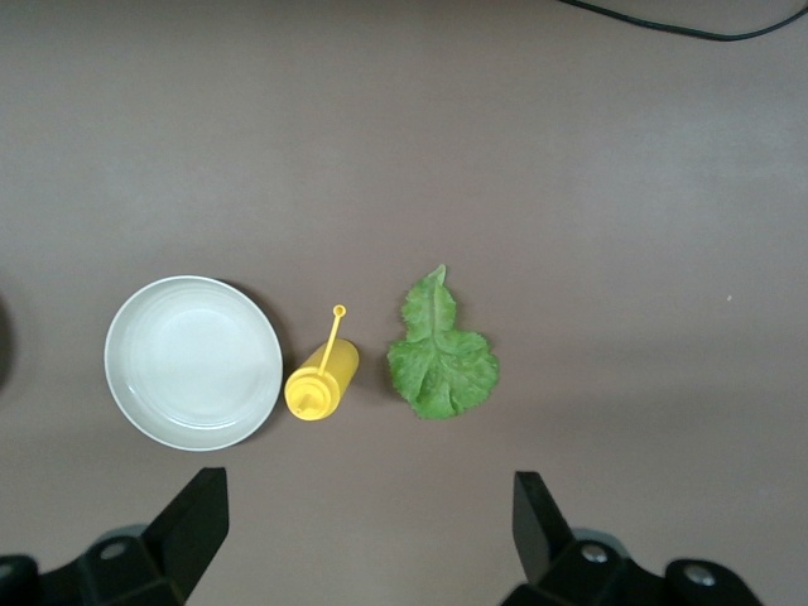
Query: What are the camera-frame x, y, z coordinates of the yellow squeeze bottle, in centimeters? The axes are x right, y down, z forward.
Result: -7.5, 6.9, 40.3
Query: What is the camera-relative position of the leaf, in centimeters, with the axes x right, y down, z forward?
Result: 4.1, 7.1, 53.7
